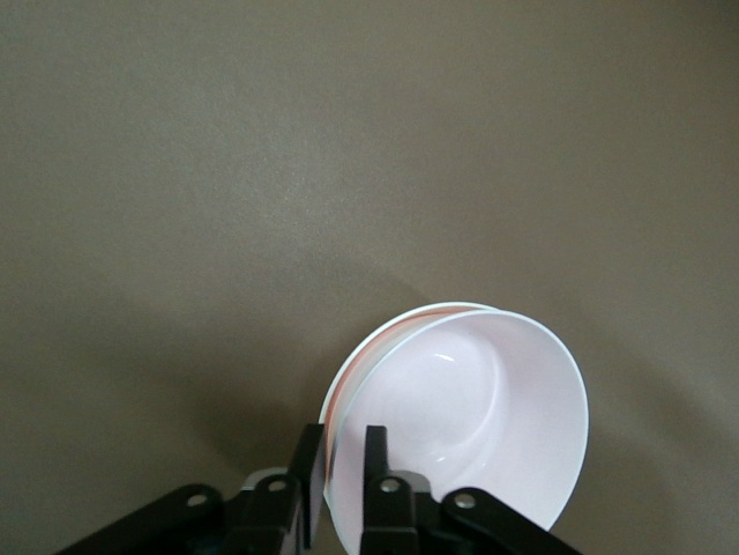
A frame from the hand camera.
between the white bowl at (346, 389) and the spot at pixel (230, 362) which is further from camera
The spot at pixel (230, 362) is the more distant one.

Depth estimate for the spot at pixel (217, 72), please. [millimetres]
Depth: 206 mm.

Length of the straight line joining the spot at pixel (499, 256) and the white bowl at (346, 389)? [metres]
Straight line: 0.112 m.

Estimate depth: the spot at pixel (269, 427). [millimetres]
Maybe 214 mm.

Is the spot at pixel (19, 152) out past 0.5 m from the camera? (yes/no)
no

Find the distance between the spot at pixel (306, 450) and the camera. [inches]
The depth is 5.5 in.

